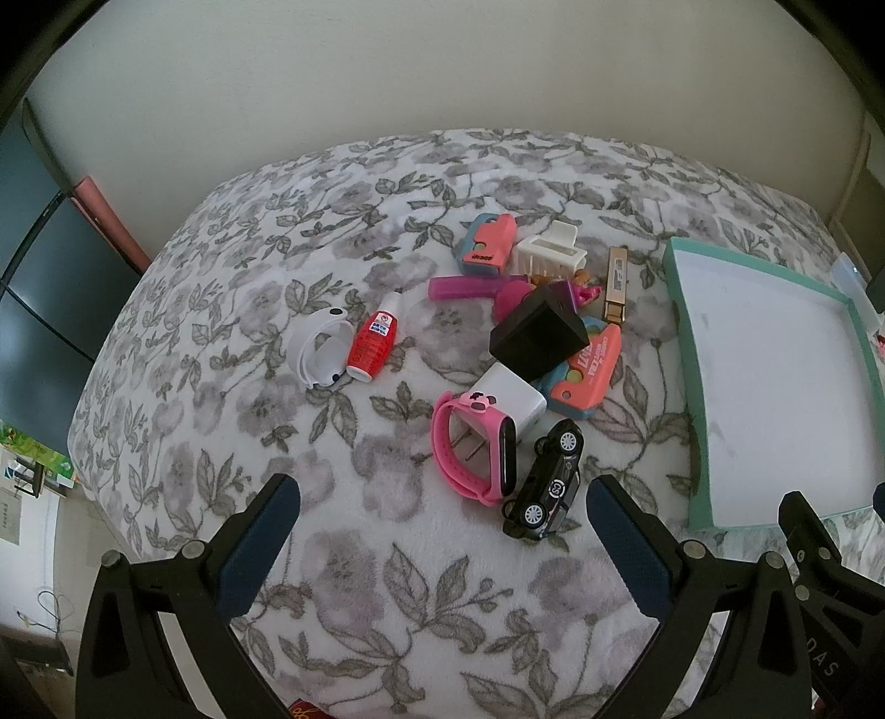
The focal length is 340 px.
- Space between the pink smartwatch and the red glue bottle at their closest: 2.4 inches
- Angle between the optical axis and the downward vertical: 32°
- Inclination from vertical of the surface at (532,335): 23°
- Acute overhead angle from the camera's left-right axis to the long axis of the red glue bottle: 75°
